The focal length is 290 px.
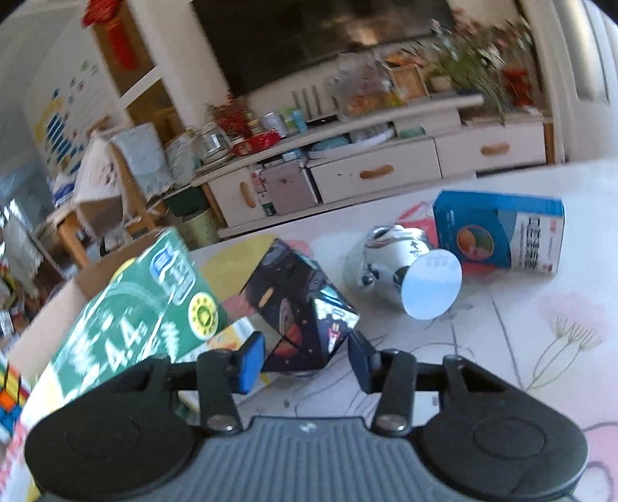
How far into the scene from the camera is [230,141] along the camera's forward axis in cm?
132.2

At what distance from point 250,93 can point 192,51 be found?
46.5 centimetres

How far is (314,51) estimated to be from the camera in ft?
3.533

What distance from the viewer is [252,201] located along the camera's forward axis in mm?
1360

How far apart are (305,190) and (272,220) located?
0.803 ft

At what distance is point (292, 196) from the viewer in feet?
4.176

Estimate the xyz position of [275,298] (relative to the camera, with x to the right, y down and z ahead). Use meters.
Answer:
(-0.022, 0.019, 0.190)

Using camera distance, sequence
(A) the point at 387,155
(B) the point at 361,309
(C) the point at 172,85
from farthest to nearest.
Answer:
(C) the point at 172,85 → (A) the point at 387,155 → (B) the point at 361,309

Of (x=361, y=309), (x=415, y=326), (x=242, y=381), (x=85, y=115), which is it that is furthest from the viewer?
(x=85, y=115)

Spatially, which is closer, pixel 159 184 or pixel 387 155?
pixel 387 155

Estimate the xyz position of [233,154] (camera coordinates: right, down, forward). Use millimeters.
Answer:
(-370, -573, 1311)

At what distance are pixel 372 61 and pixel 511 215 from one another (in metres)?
1.174

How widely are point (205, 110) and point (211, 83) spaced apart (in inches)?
6.71

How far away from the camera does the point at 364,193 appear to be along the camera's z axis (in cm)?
119.8

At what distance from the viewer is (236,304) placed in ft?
0.921

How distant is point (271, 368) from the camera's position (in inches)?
6.03

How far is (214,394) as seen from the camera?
65 mm

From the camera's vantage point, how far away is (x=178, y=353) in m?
0.190

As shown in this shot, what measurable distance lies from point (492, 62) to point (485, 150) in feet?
1.397

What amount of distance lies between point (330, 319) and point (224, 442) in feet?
0.351

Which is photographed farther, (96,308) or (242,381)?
(96,308)

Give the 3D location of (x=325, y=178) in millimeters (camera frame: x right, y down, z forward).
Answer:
(74, -394, 1198)

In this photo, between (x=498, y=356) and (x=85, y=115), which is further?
(x=85, y=115)
